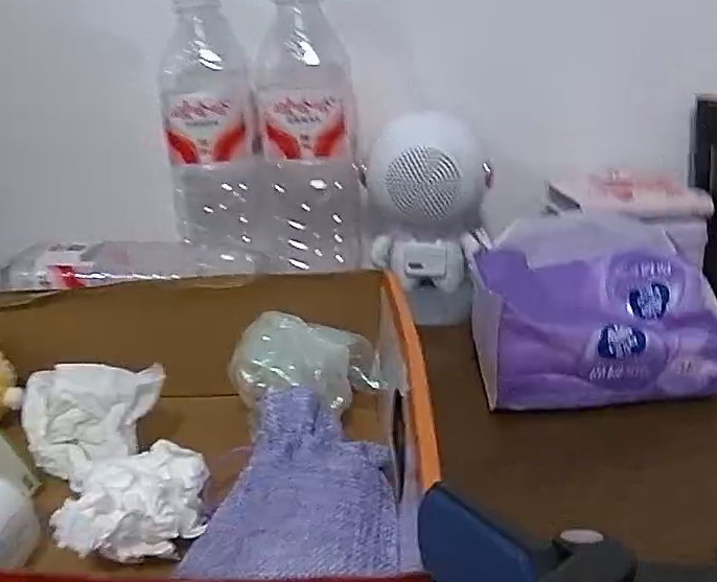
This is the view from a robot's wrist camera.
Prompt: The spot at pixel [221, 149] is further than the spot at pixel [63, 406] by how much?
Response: 138 millimeters

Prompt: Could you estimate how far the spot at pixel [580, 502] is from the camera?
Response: 331 millimeters

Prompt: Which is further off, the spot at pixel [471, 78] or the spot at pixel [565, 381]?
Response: The spot at pixel [471, 78]

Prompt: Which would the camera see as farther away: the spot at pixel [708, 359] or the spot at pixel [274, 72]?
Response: The spot at pixel [274, 72]

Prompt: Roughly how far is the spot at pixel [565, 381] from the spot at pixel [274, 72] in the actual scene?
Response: 256 millimeters

